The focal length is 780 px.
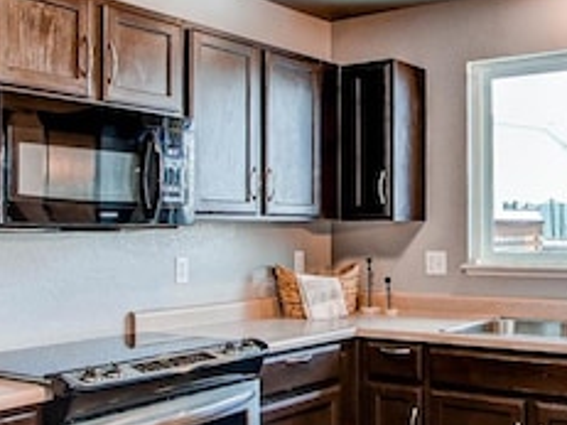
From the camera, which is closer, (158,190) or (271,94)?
(158,190)

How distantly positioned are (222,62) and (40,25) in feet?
2.63

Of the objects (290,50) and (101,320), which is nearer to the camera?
(101,320)

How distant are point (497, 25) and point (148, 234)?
73.6 inches

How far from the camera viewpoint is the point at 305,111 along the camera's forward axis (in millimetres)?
3735

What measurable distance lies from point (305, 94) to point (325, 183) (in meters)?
0.44

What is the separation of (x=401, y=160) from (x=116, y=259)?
4.51 ft

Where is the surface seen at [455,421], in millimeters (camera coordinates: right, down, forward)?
(700, 845, 3057)

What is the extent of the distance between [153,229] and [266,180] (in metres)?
0.52

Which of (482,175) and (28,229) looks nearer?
(28,229)

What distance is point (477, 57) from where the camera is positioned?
3.68 meters

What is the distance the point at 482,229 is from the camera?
370 centimetres

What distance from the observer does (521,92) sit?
3626 millimetres

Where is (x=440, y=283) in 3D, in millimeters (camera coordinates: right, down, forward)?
(794, 357, 3799)

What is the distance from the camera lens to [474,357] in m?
3.00

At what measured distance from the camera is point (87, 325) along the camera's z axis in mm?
3162

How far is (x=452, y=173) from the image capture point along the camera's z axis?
3.79 m

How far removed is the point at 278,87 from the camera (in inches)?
141

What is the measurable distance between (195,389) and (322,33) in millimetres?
2299

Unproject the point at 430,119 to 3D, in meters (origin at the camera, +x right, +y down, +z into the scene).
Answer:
(0.76, -0.47, 3.86)

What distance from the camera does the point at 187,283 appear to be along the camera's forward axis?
3545 millimetres
